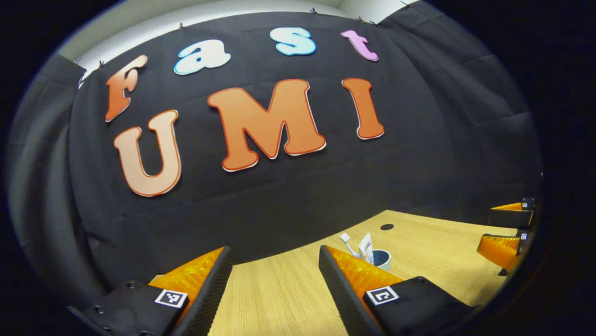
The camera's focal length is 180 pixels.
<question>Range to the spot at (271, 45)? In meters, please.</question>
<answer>0.547 m</answer>
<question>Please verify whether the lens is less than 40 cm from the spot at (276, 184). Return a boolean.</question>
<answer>false</answer>
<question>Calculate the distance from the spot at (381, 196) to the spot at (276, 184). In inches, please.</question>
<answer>16.9 in</answer>
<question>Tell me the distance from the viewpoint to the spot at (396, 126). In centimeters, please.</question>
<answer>69.0 cm</answer>
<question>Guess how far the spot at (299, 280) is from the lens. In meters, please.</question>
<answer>0.401 m</answer>
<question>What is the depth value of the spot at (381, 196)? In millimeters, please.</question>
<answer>666 mm</answer>
